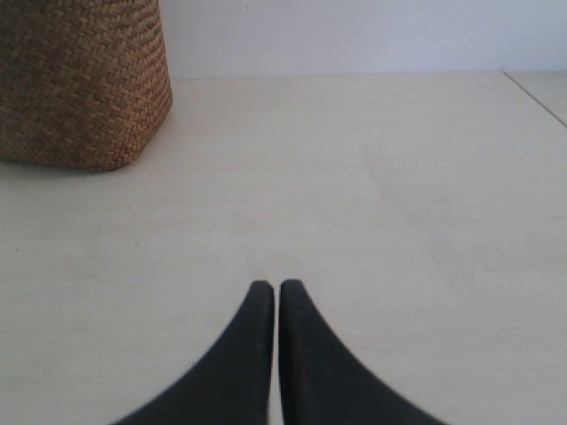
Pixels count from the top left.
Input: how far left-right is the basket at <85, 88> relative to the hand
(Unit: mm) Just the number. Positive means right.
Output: -174
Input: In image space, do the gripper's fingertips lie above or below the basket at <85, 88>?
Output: below
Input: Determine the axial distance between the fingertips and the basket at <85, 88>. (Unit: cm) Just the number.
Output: 30.8
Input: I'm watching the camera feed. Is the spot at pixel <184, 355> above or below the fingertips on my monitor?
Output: below
